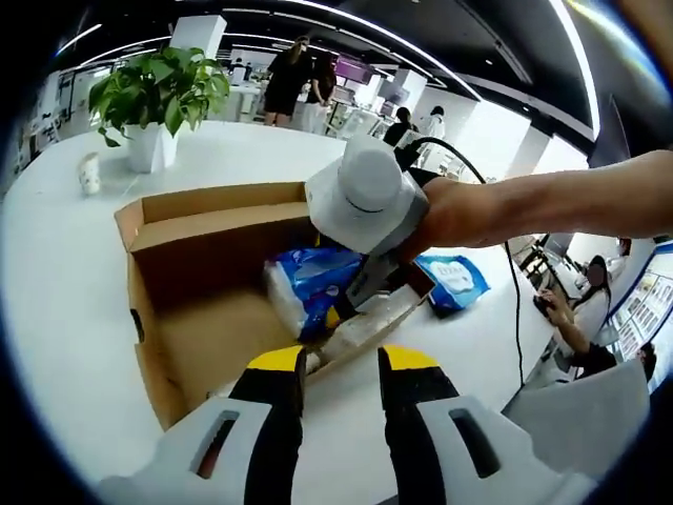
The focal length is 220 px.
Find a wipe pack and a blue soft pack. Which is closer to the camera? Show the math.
Wipe pack: pixel (307, 279), depth: about 22.8 cm
Blue soft pack: pixel (461, 283), depth: about 35.8 cm
Depths: 22.8 < 35.8
Closer to the camera: wipe pack
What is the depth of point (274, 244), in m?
0.251
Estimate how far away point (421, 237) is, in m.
0.161
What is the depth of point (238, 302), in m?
0.234
